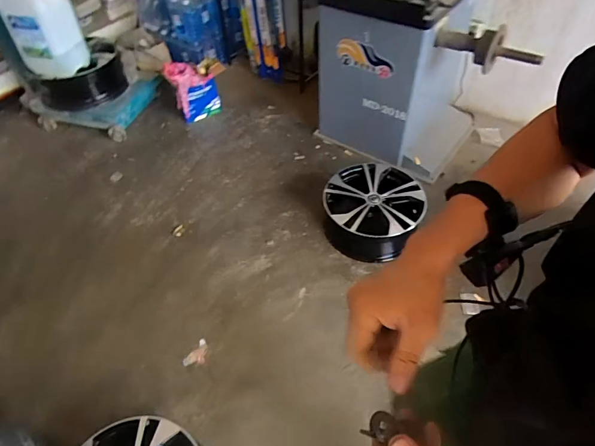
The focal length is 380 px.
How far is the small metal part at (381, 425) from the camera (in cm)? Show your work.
Opposite edges: (392, 414), (372, 440)
True size: about 2.6 cm
Size in pixels = sqrt((392 - 372)^2 + (440 - 414)^2) = 33 px
Depth = focal length * true size / size in pixels = 380 * 2.6 / 33 = 29.9 cm
